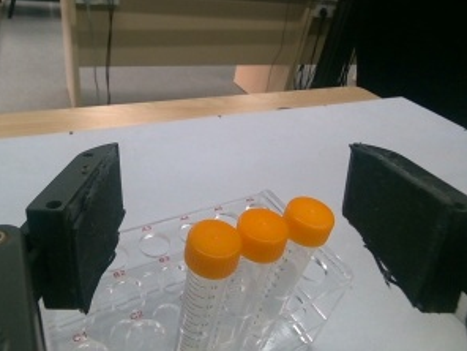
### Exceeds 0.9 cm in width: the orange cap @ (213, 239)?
yes

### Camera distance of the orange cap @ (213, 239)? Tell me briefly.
About 12.6 cm from the camera.

